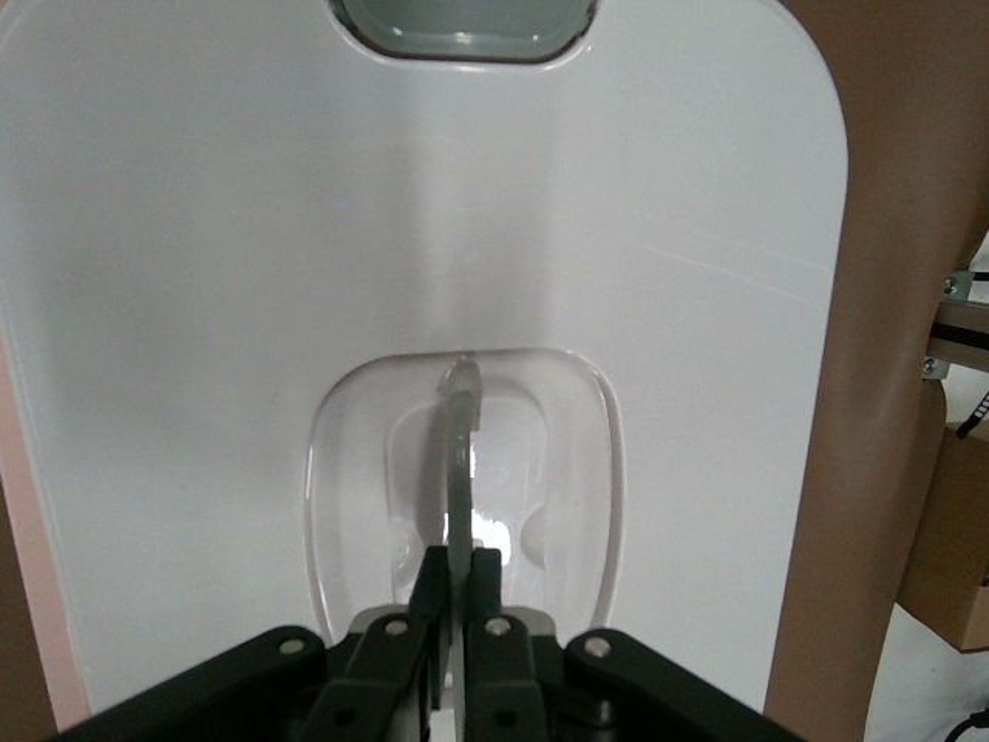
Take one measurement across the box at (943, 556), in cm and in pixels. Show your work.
Actual size ≈ 16.5 cm
Edges: (943, 436), (943, 637)
Apparent size = 637 − 436 = 201 px
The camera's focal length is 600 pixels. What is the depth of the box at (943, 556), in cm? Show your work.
Depth = focal length × actual size ÷ apparent size = 600 × 16.5 ÷ 201 = 49.3 cm
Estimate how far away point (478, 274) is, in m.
0.171
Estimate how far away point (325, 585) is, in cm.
17.7
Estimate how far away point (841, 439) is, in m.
0.440
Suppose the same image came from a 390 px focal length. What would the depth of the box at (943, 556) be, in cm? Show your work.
Depth = focal length × actual size ÷ apparent size = 390 × 16.5 ÷ 201 = 32.0 cm
